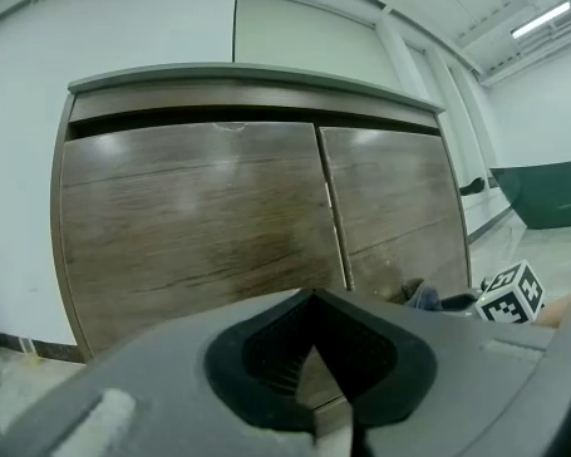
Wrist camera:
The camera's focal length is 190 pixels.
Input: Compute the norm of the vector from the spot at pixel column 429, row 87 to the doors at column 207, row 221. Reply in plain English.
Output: Around 2.634 meters, point to point.
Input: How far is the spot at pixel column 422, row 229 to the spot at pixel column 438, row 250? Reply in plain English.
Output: Around 0.076 meters.
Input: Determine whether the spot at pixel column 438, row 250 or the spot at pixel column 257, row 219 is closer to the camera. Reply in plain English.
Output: Should be the spot at pixel column 257, row 219.
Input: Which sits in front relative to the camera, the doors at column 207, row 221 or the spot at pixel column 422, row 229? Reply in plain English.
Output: The doors at column 207, row 221 is nearer the lens.
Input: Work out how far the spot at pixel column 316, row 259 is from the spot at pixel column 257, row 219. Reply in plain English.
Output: approx 0.097 meters
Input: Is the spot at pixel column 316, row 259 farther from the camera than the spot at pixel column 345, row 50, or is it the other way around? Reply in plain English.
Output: The spot at pixel column 345, row 50 is farther.
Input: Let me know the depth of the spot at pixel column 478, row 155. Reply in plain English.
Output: Estimated at 1.370 meters.
